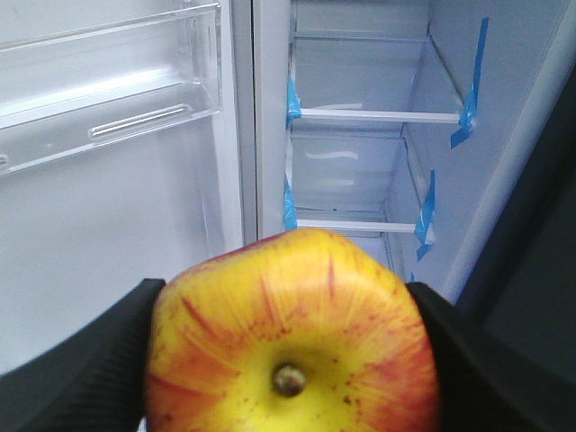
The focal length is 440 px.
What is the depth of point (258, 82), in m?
0.52
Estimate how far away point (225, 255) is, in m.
0.10
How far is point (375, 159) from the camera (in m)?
1.18
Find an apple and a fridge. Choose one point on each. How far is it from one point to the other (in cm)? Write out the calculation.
Apple: at (291, 333), depth ≈ 8.8 cm
Fridge: at (425, 143), depth ≈ 95.5 cm
Gap in the image plane ≈ 33.3 cm
Depth gap = 95.5 - 8.8 = 86.7 cm
Distance = √(gap in the image plane² + depth gap²) = √(33.3² + 86.7²) = 92.9 cm
